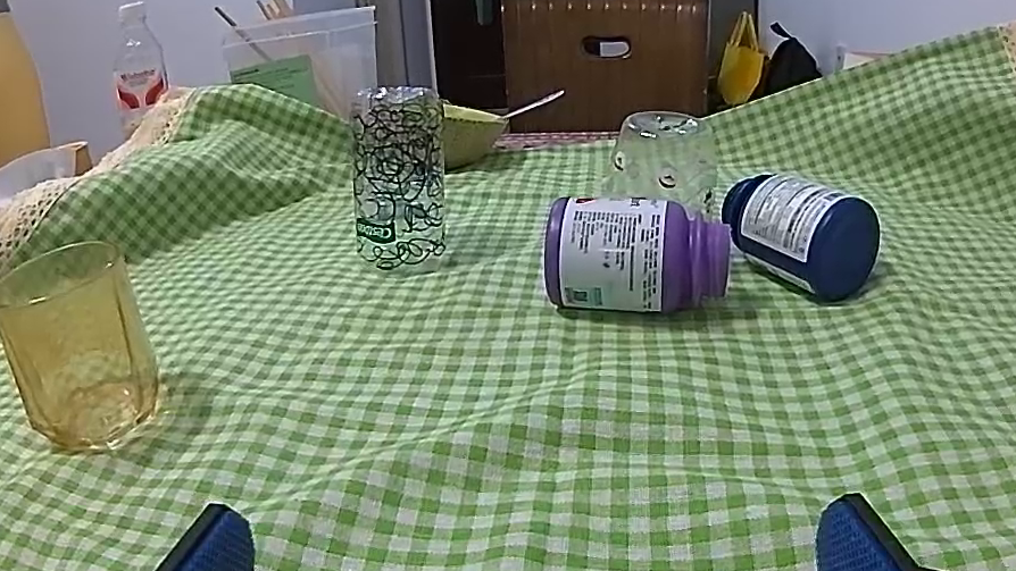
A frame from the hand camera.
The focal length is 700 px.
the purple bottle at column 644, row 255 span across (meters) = 0.061
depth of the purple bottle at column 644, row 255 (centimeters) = 36.4
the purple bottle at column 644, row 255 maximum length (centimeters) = 10.0
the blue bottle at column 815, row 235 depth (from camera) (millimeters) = 374
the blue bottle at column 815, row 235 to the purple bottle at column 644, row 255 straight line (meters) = 0.103
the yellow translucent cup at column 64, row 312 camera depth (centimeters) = 26.1
